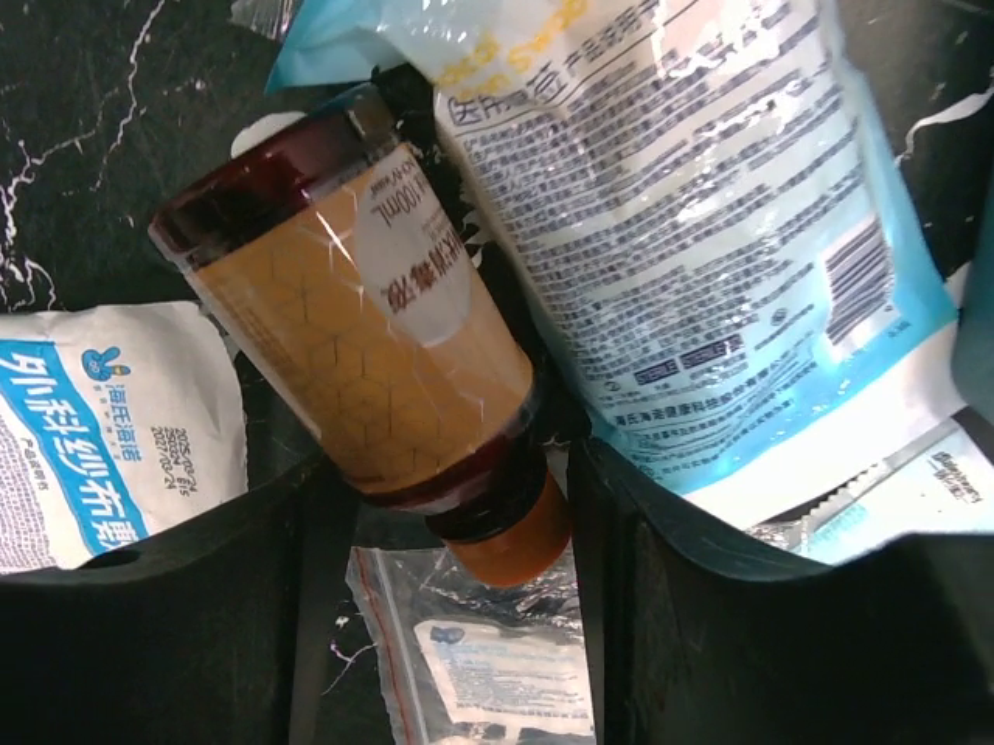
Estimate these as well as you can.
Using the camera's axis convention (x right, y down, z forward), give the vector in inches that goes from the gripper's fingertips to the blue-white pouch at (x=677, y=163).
(1.5, -2.1, -1.8)
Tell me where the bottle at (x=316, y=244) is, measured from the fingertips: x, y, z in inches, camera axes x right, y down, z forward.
(-0.7, -1.4, -2.4)
